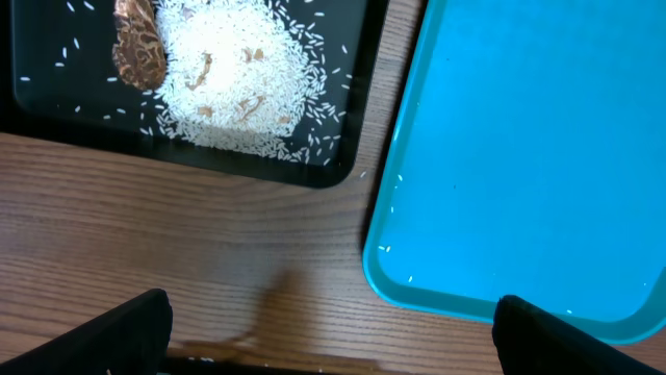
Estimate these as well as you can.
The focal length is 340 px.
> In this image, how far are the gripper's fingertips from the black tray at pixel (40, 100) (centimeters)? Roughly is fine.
29 cm
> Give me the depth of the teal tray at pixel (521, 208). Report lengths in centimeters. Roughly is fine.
30 cm
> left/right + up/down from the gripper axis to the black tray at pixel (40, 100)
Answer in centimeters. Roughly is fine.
left by 22 cm, up by 2 cm
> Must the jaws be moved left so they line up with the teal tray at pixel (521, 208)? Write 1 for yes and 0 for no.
0
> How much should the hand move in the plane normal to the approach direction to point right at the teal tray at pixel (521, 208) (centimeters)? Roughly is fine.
right by 17 cm, down by 7 cm
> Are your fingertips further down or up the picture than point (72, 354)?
up
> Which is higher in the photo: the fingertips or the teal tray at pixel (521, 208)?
the teal tray at pixel (521, 208)
